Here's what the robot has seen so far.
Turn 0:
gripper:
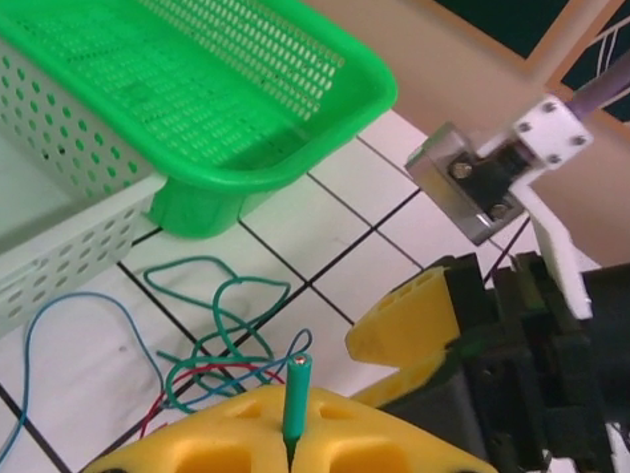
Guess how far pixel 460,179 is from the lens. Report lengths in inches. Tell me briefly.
7.1 inches from the camera.
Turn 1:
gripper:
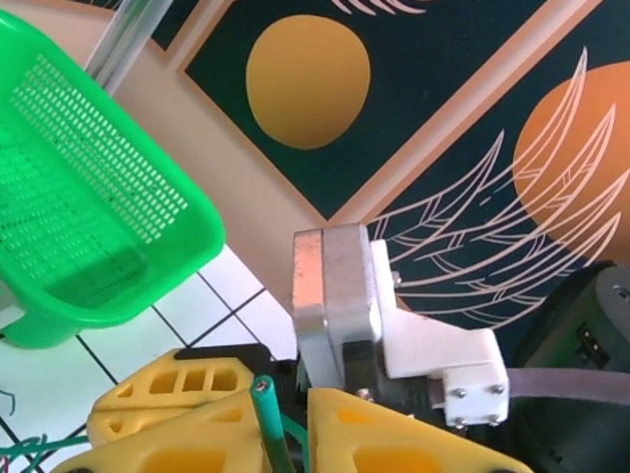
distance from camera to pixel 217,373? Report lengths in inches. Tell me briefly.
I'd estimate 7.8 inches.
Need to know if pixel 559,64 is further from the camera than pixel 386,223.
No.
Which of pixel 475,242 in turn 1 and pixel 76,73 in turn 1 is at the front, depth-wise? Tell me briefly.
pixel 76,73 in turn 1
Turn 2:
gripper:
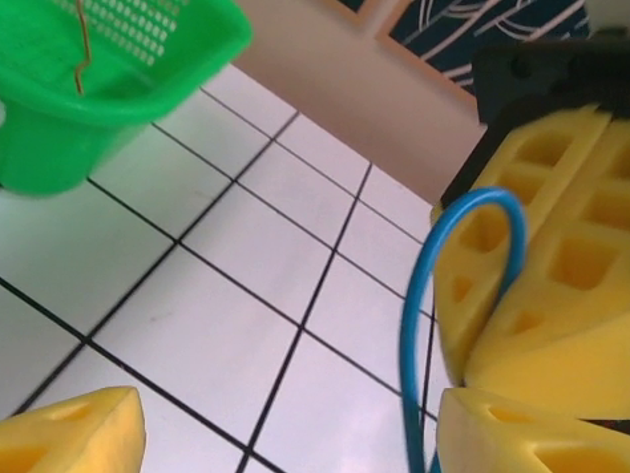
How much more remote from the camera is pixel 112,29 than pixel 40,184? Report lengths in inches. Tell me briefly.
Looks like 5.8 inches.
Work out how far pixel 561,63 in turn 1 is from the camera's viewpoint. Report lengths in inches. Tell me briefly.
The camera is 23.5 inches from pixel 561,63 in turn 1.
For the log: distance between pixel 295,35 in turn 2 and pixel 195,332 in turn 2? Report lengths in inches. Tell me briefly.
I get 16.7 inches.
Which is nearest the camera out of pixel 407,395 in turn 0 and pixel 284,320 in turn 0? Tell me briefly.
Pixel 407,395 in turn 0 sits closer.
